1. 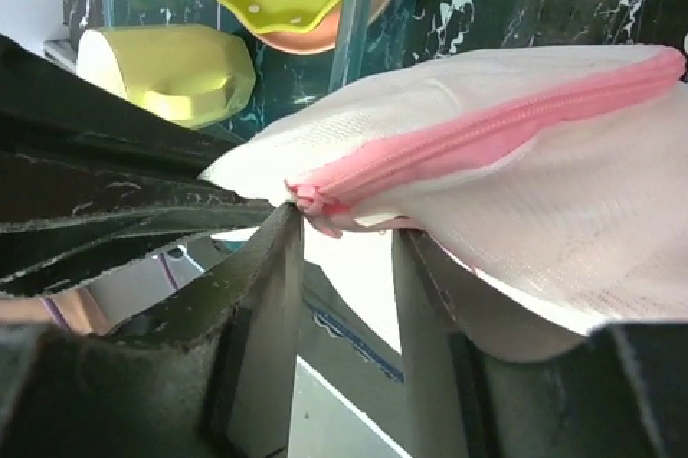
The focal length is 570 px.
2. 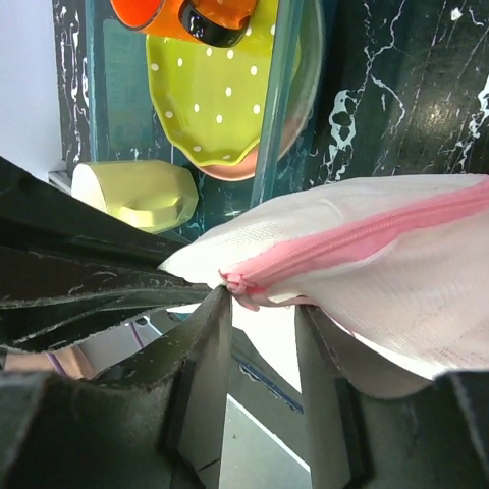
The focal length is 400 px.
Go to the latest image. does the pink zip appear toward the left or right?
Right.
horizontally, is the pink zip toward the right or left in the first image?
Right.
